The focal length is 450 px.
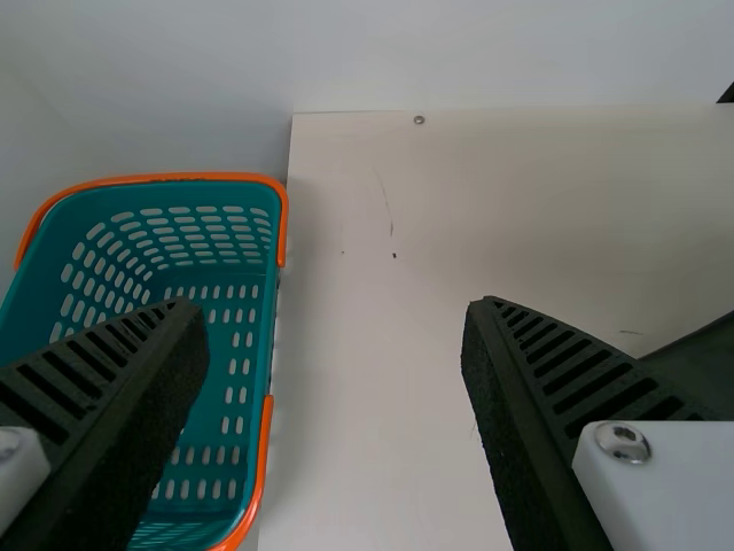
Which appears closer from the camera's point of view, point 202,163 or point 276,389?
point 276,389

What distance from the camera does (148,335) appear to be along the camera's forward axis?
0.099 meters

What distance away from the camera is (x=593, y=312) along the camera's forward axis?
1.531ft

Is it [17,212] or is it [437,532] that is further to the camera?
[17,212]

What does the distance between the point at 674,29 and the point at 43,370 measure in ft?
2.197

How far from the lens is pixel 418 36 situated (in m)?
0.520

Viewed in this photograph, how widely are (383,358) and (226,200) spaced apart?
0.267 metres

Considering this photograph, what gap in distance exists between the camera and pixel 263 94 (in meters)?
0.588

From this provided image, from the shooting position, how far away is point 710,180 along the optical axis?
21.20 inches

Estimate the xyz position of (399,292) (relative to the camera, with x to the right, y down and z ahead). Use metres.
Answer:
(0.035, 0.026, 0.485)

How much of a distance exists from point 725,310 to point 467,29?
41.5 centimetres

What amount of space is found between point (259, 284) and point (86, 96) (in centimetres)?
33.4

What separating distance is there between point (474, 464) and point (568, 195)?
0.330 m

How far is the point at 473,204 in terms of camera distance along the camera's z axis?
53.5 centimetres

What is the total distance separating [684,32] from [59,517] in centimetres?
69.0

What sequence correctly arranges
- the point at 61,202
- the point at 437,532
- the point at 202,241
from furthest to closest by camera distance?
the point at 202,241 > the point at 61,202 > the point at 437,532

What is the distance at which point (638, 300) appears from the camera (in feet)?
1.546

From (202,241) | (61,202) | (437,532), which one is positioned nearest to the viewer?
(437,532)

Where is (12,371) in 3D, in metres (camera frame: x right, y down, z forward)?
(-0.065, 0.019, 0.081)

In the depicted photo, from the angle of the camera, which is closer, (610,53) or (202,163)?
(610,53)

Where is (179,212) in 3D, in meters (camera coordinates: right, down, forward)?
(-0.233, -0.069, 0.553)

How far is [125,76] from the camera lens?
558mm

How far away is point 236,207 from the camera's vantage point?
1.780ft
